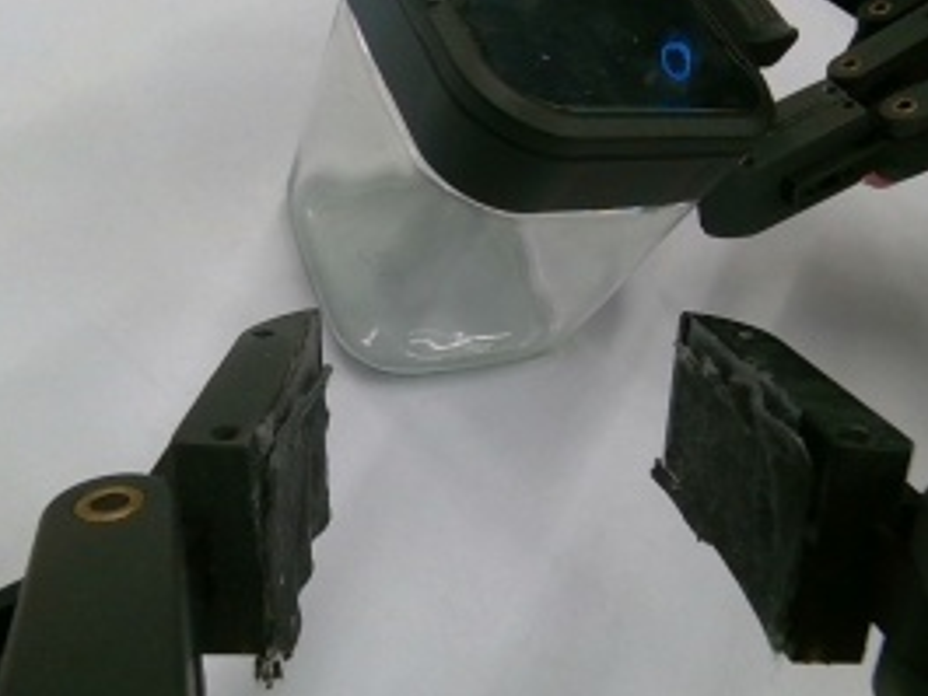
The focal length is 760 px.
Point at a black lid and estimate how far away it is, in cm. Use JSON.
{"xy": [576, 85], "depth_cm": 12.9}
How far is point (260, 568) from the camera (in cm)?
7.6
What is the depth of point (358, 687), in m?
0.15
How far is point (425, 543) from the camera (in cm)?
17.1
